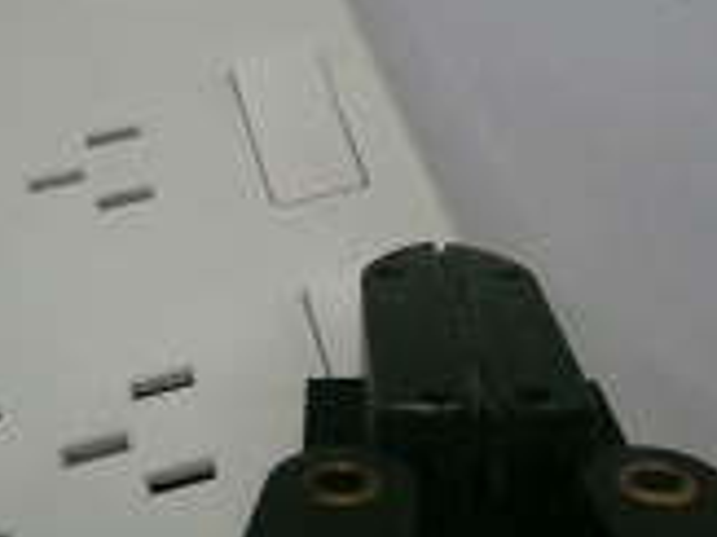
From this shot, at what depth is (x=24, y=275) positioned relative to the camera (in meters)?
0.126

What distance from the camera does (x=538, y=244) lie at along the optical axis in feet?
0.515

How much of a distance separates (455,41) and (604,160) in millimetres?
41

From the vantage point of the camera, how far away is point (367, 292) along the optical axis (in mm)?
97

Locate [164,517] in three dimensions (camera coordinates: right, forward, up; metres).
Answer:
(-0.021, 0.105, -0.027)

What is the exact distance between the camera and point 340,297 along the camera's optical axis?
122mm

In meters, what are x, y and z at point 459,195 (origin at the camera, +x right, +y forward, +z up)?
(0.017, 0.164, 0.012)

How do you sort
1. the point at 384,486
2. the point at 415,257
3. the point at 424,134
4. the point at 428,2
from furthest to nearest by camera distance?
the point at 428,2 > the point at 424,134 > the point at 415,257 > the point at 384,486

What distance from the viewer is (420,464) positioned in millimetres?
76

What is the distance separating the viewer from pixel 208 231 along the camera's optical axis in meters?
0.129

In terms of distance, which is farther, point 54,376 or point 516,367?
point 54,376

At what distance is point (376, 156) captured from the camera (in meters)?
0.137

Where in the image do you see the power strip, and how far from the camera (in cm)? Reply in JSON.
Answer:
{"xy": [63, 319], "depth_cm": 12.2}

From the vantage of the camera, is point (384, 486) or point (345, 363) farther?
point (345, 363)

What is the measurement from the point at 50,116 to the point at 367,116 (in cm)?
4.8

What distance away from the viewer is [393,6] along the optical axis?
0.639ft

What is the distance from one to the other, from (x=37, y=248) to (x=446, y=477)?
7.5 cm

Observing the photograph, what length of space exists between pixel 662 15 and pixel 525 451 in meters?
0.141
